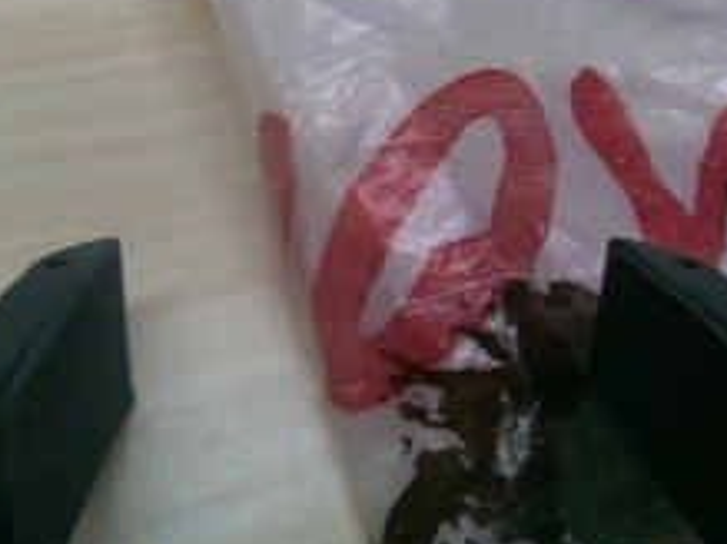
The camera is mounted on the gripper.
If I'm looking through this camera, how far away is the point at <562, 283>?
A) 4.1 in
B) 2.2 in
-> A) 4.1 in
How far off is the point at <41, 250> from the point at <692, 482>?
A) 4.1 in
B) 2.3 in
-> A) 4.1 in
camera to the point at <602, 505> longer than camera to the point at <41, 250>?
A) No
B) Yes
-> A) No
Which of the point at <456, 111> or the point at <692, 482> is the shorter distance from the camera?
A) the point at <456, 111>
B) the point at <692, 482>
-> B) the point at <692, 482>
